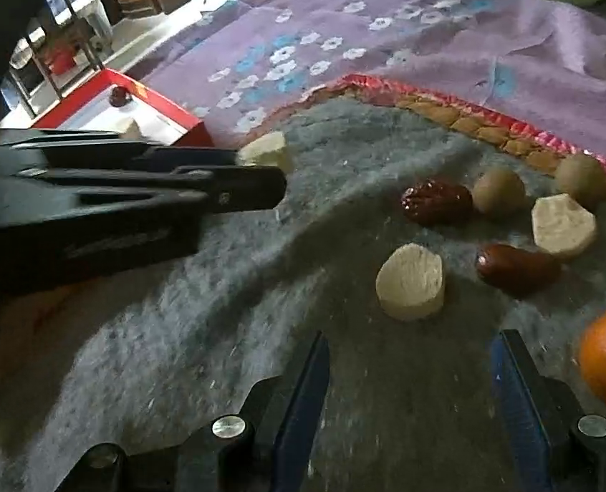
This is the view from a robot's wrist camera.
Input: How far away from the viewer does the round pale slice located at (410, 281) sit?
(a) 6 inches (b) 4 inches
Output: a
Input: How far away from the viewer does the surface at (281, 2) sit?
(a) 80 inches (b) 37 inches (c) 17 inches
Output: c
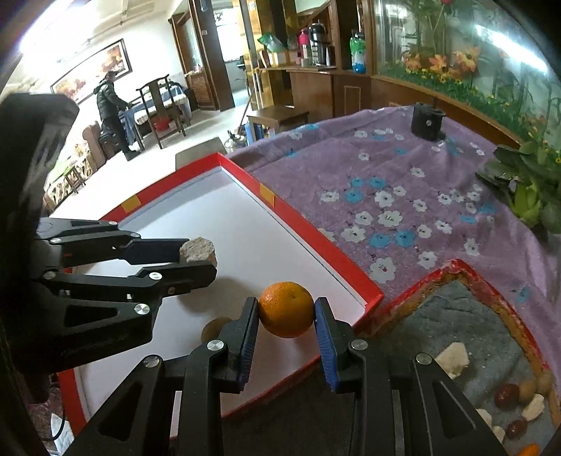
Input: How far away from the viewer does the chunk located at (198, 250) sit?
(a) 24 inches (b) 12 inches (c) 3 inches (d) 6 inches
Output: d
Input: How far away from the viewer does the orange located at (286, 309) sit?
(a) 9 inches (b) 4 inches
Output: b
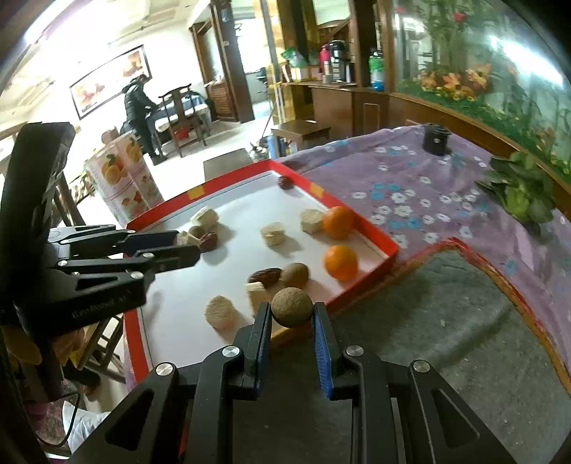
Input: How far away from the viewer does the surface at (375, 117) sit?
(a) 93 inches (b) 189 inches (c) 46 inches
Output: c
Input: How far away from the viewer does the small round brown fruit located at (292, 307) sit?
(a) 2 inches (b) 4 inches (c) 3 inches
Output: b
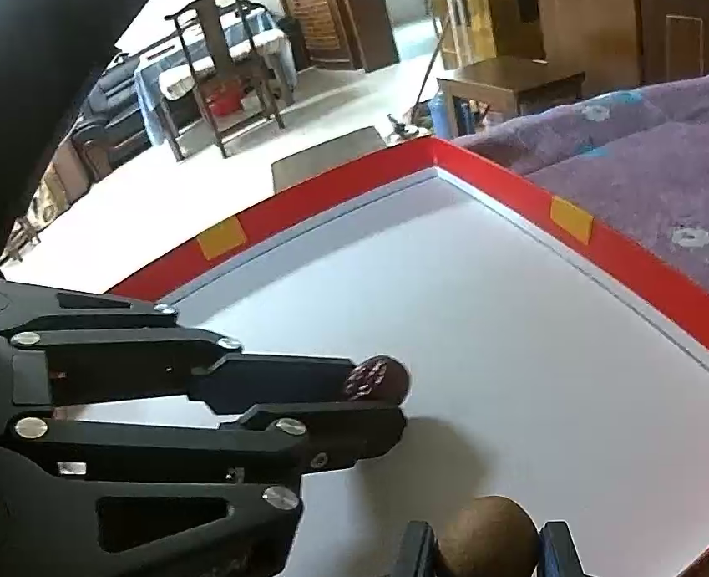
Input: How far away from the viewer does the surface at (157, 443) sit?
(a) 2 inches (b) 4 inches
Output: b
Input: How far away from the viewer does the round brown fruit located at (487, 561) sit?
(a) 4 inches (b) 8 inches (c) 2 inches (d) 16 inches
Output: a
